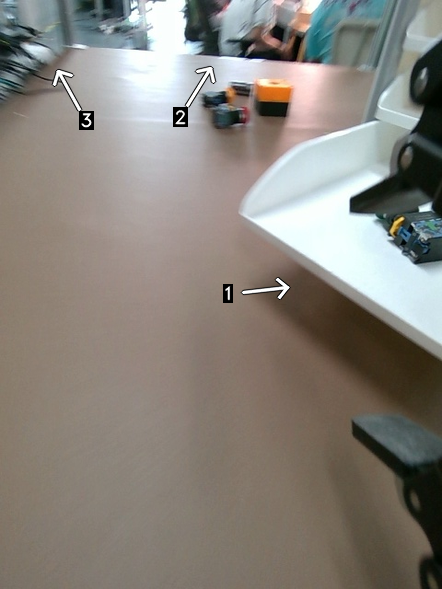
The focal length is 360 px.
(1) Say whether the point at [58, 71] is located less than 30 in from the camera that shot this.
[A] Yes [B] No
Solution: [B]
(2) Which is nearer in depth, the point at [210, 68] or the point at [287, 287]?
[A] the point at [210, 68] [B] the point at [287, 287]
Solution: [B]
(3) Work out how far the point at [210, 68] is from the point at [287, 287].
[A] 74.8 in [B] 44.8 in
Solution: [B]
